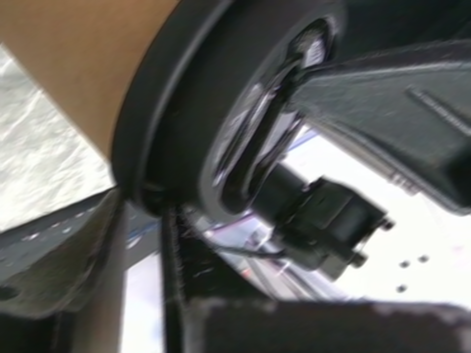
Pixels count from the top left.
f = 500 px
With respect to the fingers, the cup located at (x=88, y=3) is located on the left.
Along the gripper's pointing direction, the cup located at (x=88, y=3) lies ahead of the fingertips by two centimetres.
